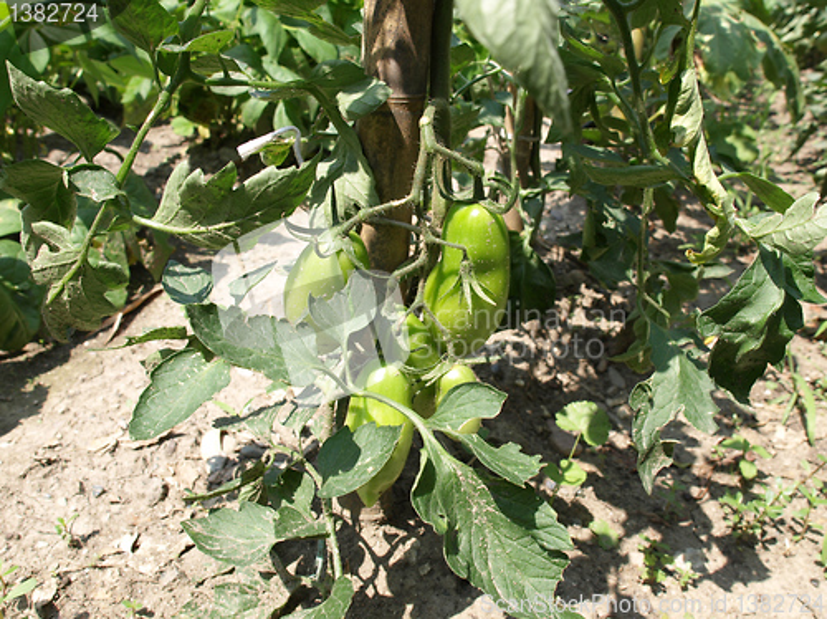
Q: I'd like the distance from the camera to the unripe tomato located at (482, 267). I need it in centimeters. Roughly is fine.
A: That's 37 cm.
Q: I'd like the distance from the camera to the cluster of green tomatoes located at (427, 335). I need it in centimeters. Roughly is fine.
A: That's 38 cm.
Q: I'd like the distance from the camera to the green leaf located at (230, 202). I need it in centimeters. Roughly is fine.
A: That's 33 cm.
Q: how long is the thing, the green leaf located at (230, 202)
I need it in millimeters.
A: It comes to about 72 mm.
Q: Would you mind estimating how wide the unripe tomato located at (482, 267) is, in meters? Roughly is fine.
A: Maybe 0.04 m.
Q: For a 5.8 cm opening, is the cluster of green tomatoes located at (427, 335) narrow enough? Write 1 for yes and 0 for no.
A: 0
